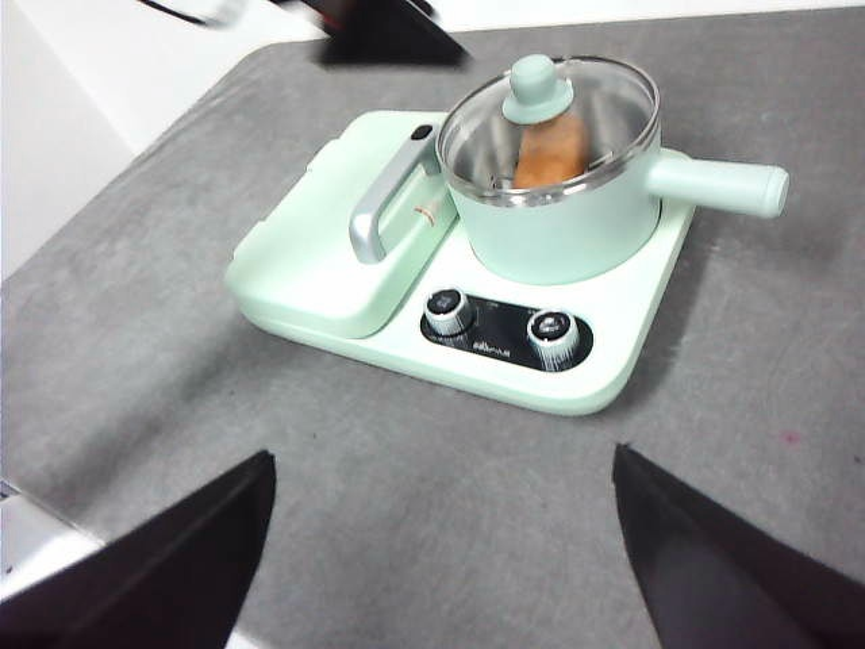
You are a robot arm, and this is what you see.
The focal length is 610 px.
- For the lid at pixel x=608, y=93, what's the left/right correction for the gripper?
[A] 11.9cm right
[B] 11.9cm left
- [A] 11.9cm right
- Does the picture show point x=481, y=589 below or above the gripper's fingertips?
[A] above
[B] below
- [B] below
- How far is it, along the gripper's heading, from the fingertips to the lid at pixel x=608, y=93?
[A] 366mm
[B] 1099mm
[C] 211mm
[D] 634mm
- [A] 366mm
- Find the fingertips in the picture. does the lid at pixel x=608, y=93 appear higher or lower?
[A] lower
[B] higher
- [B] higher
